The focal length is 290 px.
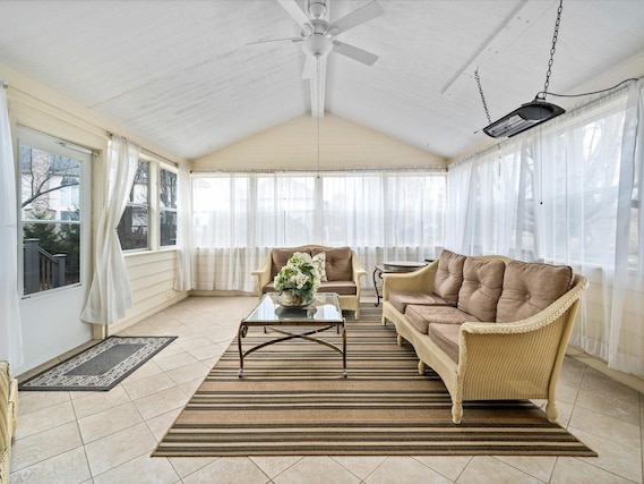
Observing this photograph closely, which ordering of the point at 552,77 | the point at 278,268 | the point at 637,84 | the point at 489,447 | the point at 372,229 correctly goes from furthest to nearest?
the point at 372,229 → the point at 278,268 → the point at 552,77 → the point at 637,84 → the point at 489,447

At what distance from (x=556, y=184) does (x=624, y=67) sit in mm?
998

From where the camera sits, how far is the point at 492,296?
7.86 feet

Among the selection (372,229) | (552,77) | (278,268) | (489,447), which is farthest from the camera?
(372,229)

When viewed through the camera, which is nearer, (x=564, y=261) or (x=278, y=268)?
(x=564, y=261)

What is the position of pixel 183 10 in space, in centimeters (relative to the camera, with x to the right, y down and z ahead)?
(-109, -182, 225)

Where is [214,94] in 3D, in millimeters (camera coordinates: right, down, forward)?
(-1332, -1824, 3549)

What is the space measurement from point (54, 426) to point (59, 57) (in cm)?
270

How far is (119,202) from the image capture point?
3291 mm

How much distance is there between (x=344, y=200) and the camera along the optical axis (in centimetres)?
519

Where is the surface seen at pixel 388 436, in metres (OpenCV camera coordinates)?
(0.39, 1.14, 1.68)

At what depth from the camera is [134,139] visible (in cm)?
369

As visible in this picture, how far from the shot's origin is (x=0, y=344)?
207 cm

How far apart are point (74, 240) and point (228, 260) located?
244 centimetres

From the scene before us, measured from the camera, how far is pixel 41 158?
2633 millimetres

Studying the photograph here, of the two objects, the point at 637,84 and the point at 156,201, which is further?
the point at 156,201

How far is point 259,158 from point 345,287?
9.71ft

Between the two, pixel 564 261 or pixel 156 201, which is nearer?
pixel 564 261

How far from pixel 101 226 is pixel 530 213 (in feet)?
15.5

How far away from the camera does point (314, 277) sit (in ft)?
8.94

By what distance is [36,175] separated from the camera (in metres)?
2.60

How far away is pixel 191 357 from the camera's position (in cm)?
277

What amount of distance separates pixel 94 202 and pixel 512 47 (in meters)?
4.33
